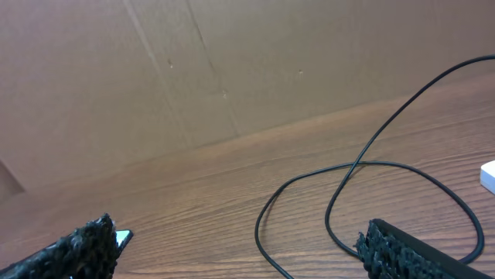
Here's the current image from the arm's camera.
Should you shift left or right to be lined up with the white adapter?

right

fingertips to the white adapter, forward component along the approach axis only (cm)?

16.7 cm

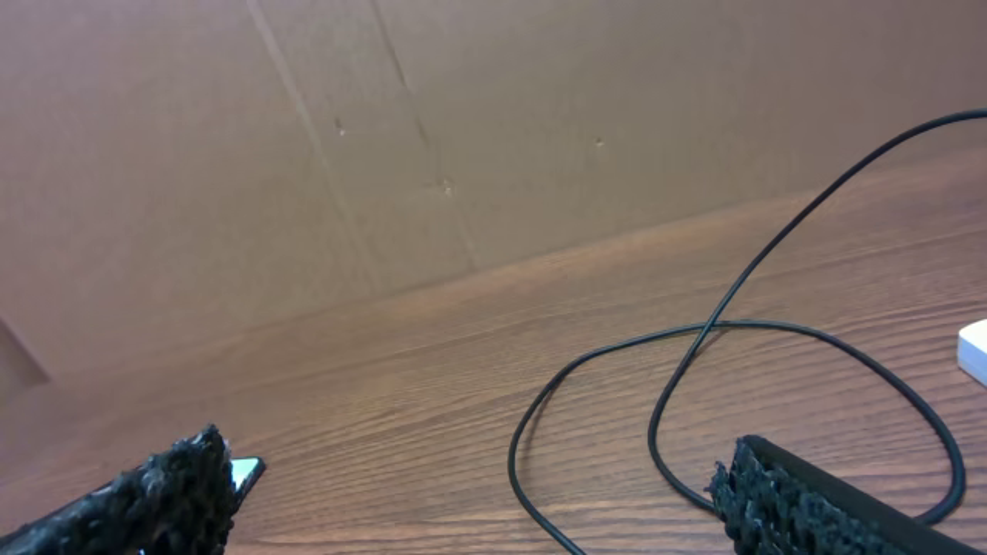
Should you shift left or right to be lined up with the white adapter?

right

fingertips to the white adapter, forward component along the approach axis only (cm)?

16.6 cm

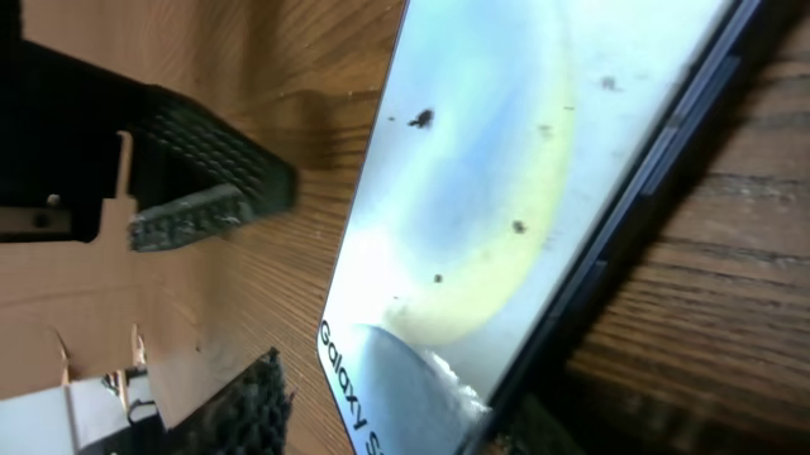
Should you shift left or right to be lined up with the phone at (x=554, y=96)?

right

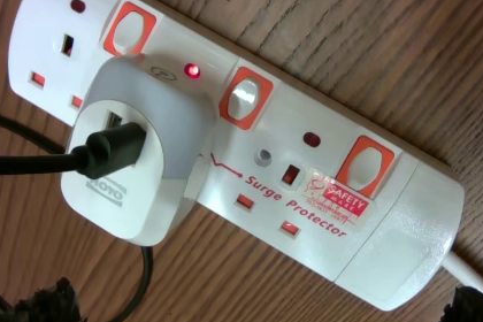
Should you shift left or right to be lined up with the small red light at (x=190, y=69)?

left

